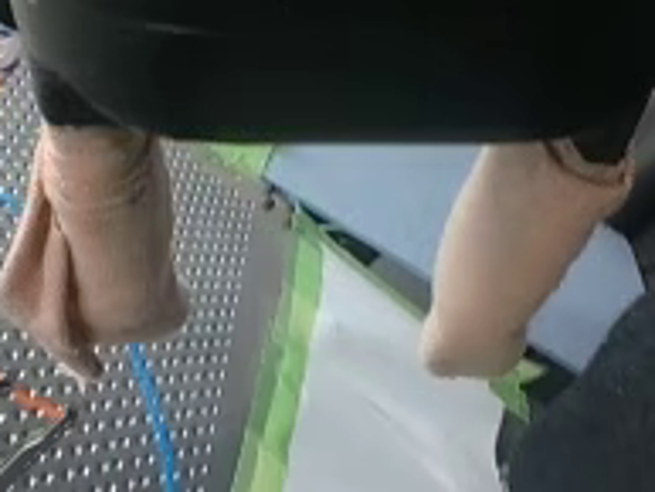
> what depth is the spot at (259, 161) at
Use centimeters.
Approximately 106.2 centimeters.
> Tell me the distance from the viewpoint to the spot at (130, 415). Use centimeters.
Somewhere near 67.8 centimeters.
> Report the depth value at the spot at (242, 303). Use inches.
The camera is 34.3 inches from the spot at (242, 303).
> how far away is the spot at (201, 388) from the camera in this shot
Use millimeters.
751 millimeters or so.
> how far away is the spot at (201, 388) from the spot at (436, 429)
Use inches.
Around 11.5 inches, point to point.
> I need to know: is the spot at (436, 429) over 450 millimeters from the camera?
yes
